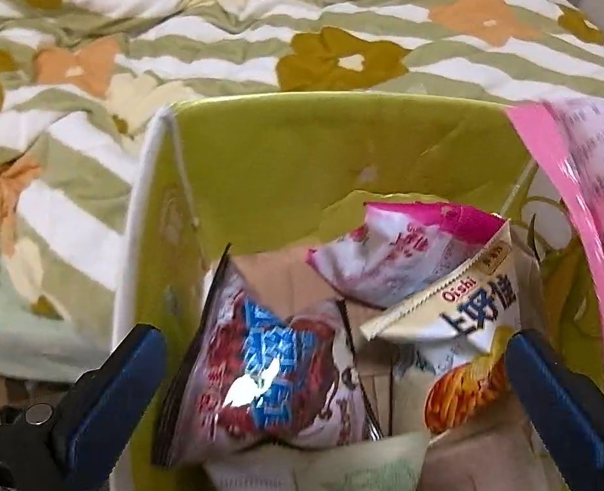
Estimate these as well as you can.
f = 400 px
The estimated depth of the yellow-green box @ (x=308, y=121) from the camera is 21.8 centimetres.
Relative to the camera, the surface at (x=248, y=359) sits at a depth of 17.2 centimetres.
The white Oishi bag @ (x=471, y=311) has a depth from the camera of 19.4 centimetres.
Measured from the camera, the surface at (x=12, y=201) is 48.8 centimetres away.
